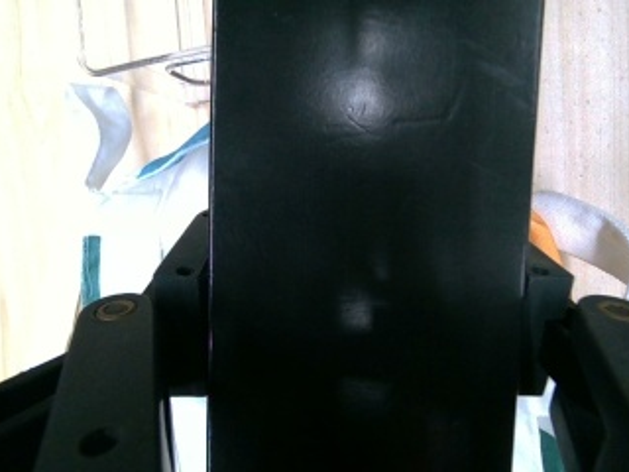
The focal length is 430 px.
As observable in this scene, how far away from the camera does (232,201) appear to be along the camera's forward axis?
0.231 ft

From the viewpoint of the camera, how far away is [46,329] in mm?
311

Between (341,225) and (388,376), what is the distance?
0.03 m

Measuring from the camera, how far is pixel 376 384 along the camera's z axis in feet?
0.24

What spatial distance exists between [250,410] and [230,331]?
0.01 m

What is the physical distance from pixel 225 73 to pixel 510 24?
4.5cm

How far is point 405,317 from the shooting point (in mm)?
72

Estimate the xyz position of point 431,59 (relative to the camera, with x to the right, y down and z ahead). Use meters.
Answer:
(0.018, -0.028, 0.067)

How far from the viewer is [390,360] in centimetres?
7.3

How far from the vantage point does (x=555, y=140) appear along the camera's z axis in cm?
20.9

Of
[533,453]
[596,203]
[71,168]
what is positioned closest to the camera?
[533,453]

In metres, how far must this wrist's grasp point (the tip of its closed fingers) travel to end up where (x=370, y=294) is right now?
0.04

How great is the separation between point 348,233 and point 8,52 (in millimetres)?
342

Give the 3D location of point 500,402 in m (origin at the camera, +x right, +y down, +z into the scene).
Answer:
(0.032, 0.029, 0.073)

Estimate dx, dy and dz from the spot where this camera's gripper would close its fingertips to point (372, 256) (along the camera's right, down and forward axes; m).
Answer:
(-0.001, 0.001, -0.041)

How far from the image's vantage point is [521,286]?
2.79 inches

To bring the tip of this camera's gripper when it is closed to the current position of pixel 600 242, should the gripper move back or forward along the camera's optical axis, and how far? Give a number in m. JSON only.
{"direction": "forward", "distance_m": 0.062}

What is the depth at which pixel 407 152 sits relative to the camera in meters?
0.07

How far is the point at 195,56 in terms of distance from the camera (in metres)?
0.18

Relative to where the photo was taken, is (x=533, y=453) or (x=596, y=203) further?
(x=596, y=203)

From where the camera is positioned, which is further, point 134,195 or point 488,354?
point 134,195

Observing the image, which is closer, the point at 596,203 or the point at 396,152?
the point at 396,152

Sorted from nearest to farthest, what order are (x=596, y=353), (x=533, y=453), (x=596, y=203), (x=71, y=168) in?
1. (x=596, y=353)
2. (x=533, y=453)
3. (x=596, y=203)
4. (x=71, y=168)

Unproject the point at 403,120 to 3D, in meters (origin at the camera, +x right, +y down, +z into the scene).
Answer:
(0.014, -0.018, 0.068)

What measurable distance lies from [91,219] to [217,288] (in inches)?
5.69

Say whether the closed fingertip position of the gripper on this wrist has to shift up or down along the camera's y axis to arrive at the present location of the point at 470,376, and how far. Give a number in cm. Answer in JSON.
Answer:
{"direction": "down", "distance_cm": 2.2}
